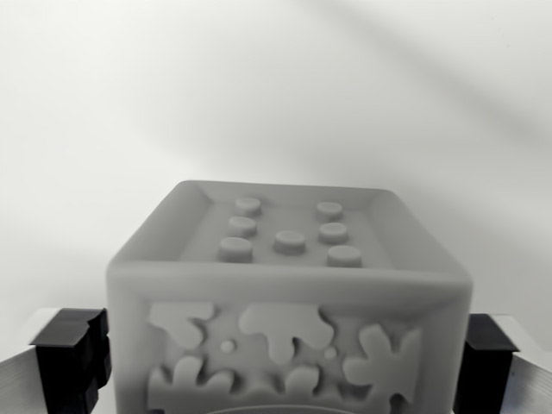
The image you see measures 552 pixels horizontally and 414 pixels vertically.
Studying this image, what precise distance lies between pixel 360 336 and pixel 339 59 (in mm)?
63

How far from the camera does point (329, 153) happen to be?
4.21 inches

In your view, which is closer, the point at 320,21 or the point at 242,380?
the point at 242,380

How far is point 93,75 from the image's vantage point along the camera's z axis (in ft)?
0.336

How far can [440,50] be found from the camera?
0.100 meters

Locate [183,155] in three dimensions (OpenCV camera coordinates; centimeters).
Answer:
(-2.5, -1.3, 10.7)

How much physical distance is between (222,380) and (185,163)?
0.056m

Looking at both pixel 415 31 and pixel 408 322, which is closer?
pixel 408 322

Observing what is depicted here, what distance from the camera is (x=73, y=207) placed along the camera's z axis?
4.38 inches

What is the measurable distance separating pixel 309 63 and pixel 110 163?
5.4 centimetres

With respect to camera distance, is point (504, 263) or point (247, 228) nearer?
point (247, 228)

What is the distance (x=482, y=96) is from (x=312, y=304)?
69mm

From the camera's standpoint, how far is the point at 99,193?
0.110 metres

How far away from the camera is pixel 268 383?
0.230ft

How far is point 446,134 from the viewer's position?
0.105 m

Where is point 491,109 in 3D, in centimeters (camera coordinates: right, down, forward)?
(4.9, -2.3, 10.4)

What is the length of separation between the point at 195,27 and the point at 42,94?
1.56 inches

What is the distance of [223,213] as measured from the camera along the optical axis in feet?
0.320

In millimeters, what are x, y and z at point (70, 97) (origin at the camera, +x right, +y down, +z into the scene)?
(-50, -26, 104)

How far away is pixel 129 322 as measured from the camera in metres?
0.067
